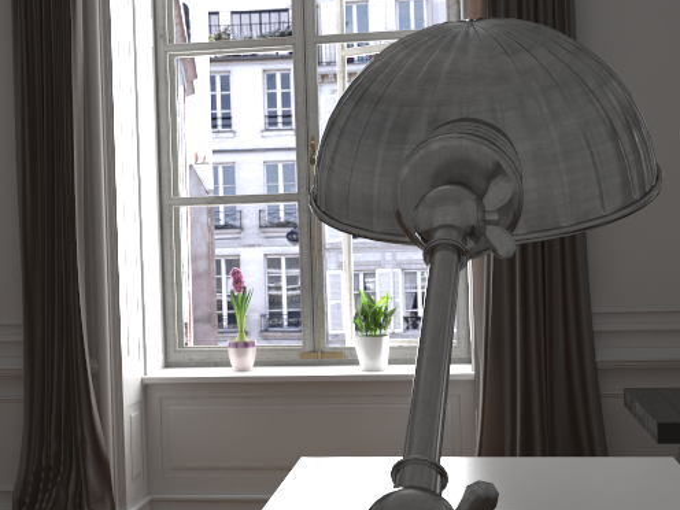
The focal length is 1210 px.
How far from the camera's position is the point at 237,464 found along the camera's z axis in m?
5.42

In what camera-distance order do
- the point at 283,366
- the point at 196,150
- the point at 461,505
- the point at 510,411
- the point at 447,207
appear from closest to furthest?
1. the point at 461,505
2. the point at 447,207
3. the point at 510,411
4. the point at 283,366
5. the point at 196,150

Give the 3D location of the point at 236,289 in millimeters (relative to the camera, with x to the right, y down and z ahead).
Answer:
(-477, 160, 5555)

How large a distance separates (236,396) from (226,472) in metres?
0.34

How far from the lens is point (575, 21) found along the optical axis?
484 cm

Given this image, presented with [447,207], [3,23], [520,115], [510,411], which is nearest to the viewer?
[447,207]

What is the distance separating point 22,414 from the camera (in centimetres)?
516

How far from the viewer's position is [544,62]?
28.4 inches

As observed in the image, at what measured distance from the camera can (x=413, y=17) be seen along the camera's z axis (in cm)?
848

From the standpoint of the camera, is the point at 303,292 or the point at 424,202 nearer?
the point at 424,202

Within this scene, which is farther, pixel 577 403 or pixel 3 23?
pixel 3 23

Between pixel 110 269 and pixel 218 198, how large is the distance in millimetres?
816

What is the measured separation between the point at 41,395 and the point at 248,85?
4.01 m

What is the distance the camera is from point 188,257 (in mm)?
8550

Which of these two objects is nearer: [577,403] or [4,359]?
[577,403]

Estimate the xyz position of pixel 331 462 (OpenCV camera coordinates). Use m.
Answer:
(-0.02, 0.51, 2.97)

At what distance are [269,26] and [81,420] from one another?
14.1ft

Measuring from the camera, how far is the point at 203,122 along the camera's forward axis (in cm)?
855

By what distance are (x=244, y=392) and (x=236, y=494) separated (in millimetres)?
458

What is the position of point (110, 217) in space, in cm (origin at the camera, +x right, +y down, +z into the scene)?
(-98, -16, 509)

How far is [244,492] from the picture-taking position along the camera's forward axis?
214 inches

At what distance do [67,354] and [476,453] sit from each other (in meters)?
1.72

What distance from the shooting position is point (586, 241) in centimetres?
486
